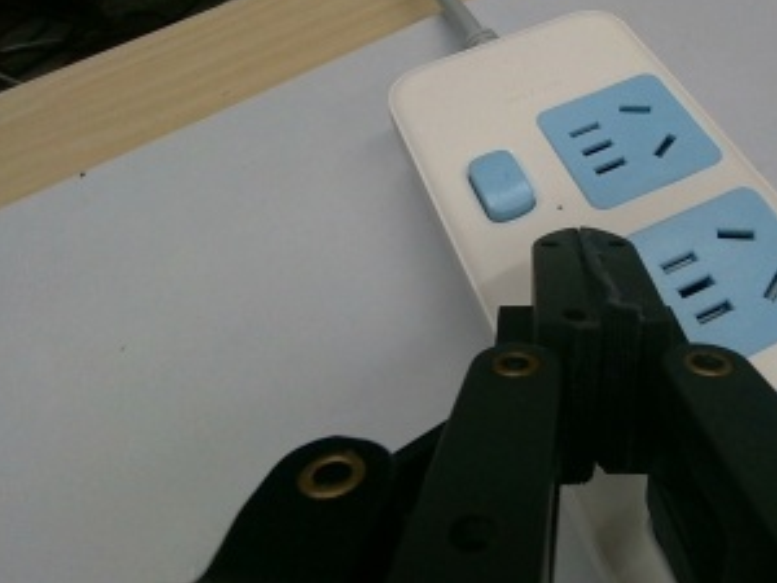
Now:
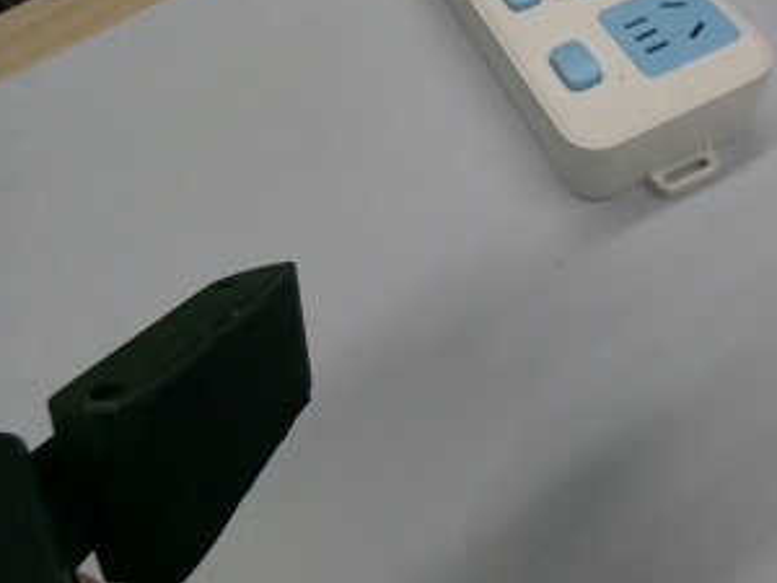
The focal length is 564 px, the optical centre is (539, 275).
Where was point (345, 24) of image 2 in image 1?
[292, 282]
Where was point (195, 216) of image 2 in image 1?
out of view
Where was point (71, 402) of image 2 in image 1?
on the gripper
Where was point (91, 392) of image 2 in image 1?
on the gripper
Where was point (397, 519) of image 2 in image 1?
out of view
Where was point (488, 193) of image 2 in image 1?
out of view
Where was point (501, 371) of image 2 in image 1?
out of view
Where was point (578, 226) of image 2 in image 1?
out of view
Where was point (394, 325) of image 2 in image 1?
out of view
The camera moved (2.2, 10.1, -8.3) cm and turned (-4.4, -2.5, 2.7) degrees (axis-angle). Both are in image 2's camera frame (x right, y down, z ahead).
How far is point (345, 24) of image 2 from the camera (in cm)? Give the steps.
In image 1: (292, 282)
Lens distortion: small
Corrected for the turn = (292, 282) rotated by (4.4, 2.5, -2.7) degrees = (320, 250)
Parallax in y = 250 - 24 = 226 px
Pixels from centre = 250 - 275 = -25 px
Depth = (focal length · move down - pixels from centre · move ahead) / parallax = (564 · 10.1 - (-25) · (-8.3)) / 226 = (5696.4 - 207.5) / 226 = 5488.9 / 226 = 24.3 cm
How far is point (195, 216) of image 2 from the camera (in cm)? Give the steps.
In image 1: out of view, so can't triangulate
Depth ≈ 20.6 cm
